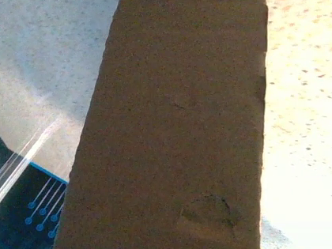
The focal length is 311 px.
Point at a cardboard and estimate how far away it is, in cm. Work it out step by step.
Position in the image: (170, 171)
Opposite edges: (74, 160), (261, 167)
Apparent size = sqrt((261 - 74)^2 + (167 - 160)^2) = 187 px
Actual size ≈ 4.9 cm
Depth = focal length * actual size / apparent size = 311 * 4.9 / 187 = 8.1 cm
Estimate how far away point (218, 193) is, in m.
0.08
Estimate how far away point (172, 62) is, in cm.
9.1
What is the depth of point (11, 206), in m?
0.83
